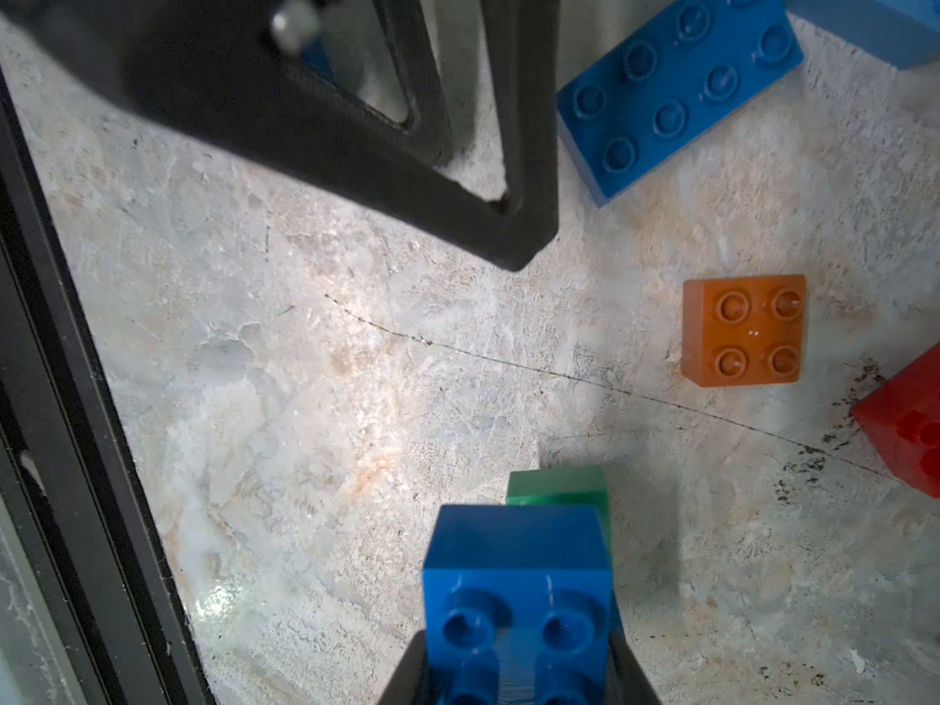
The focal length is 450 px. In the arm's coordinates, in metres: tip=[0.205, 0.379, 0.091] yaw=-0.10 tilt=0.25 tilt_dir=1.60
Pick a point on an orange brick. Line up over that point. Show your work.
Orange brick: at (742, 316)
Where the gripper would land: (509, 656)
Offset right in the picture ~ 0.069 m
Offset up in the picture ~ 0.063 m
Picture right, in the arm's axes = (cos(yaw), sin(yaw)) = (cos(-0.10), sin(-0.10)) = (0.995, -0.100)
Picture up, in the arm's axes = (-sin(yaw), cos(yaw)) = (0.100, 0.995)
Move = offset right * picture right + offset up * picture up = 0.069 * (0.995, -0.100) + 0.063 * (0.100, 0.995) = (0.075, 0.056) m
Target = tip + move = (0.205, 0.379) + (0.075, 0.056) = (0.280, 0.435) m
Length of the move = sqrt(0.075**2 + 0.056**2) = 0.094 m
Lined up before the move (within 0.02 m)? 0.094 >= 0.02, so no
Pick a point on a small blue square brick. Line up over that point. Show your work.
Small blue square brick: at (904, 31)
Where the gripper would land: (509, 656)
Offset right in the picture ~ 0.109 m
Offset up in the picture ~ 0.139 m
Picture right, in the arm's axes = (cos(yaw), sin(yaw)) = (cos(-0.10), sin(-0.10)) = (0.995, -0.100)
Picture up, in the arm's axes = (-sin(yaw), cos(yaw)) = (0.100, 0.995)
Move = offset right * picture right + offset up * picture up = 0.109 * (0.995, -0.100) + 0.139 * (0.100, 0.995) = (0.122, 0.127) m
Target = tip + move = (0.205, 0.379) + (0.122, 0.127) = (0.327, 0.506) m
Length of the move = sqrt(0.122**2 + 0.127**2) = 0.176 m
Lined up before the move (within 0.02 m)? 0.176 >= 0.02, so no
